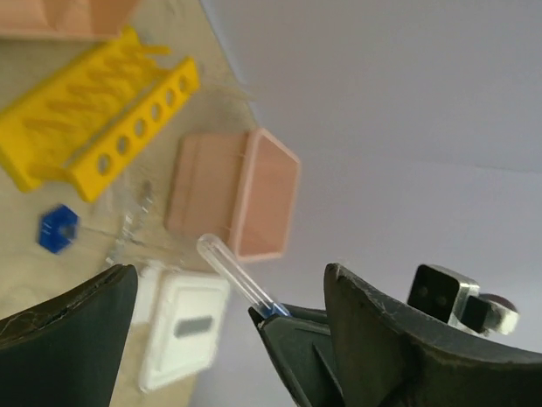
- foreground pick, the point at 35,233 vs the point at 266,199: The point at 35,233
- range the point at 35,233 to the point at 444,53: 652 mm
- estimated depth of the point at 444,53: 632 mm
- the point at 250,345 z distance from camera: 870 mm
- range to the point at 408,58: 656 mm
